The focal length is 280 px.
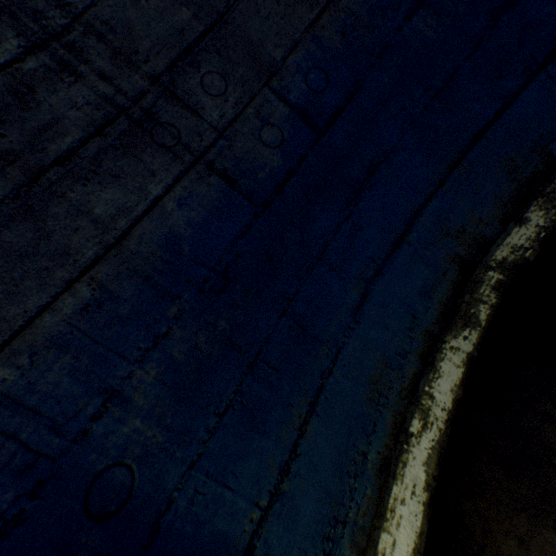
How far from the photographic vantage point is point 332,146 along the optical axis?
1347mm

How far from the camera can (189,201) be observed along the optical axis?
3.73 ft

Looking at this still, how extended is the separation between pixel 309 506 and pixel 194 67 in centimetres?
183

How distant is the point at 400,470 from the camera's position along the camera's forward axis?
46.6 inches

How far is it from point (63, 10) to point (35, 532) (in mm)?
1731

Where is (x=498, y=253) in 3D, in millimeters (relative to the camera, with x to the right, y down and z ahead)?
(1189, -134, 1501)

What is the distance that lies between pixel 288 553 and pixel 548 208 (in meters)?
1.99

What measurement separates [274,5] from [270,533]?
6.98 ft

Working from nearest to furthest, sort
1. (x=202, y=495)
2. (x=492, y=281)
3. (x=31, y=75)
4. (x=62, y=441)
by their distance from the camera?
(x=62, y=441) < (x=202, y=495) < (x=31, y=75) < (x=492, y=281)

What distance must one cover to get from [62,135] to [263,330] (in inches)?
41.3

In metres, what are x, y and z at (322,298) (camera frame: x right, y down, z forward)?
(0.20, 0.09, 1.26)

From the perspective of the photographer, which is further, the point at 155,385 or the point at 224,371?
the point at 224,371

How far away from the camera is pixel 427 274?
1444 millimetres

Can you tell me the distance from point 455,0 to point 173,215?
164 centimetres

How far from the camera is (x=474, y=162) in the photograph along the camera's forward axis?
1462 millimetres

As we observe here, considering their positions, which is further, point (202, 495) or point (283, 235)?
point (283, 235)

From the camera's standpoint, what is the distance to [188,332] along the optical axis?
3.37ft

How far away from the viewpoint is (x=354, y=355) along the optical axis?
4.14 feet

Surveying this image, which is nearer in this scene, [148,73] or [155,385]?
[155,385]

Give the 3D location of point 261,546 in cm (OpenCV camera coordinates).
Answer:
(-5, 89, 92)

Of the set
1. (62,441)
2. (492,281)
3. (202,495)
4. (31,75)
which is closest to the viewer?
(62,441)

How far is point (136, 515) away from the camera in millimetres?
813

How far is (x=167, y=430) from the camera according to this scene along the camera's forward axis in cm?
91
